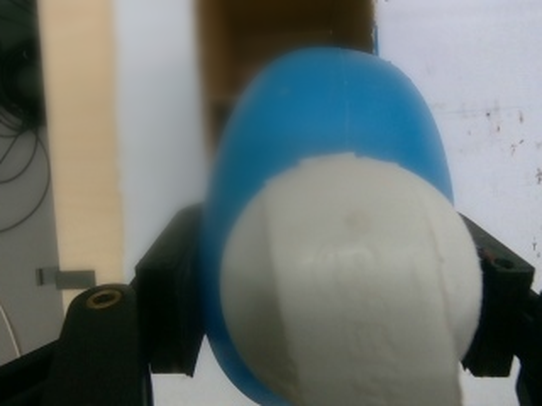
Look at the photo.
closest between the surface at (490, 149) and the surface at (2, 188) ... surface at (490, 149)
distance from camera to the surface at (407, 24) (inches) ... 14.0
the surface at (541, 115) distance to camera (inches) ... 13.7
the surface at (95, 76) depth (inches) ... 15.5
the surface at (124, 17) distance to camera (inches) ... 15.1
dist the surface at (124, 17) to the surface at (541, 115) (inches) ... 16.9
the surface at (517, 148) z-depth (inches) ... 13.8
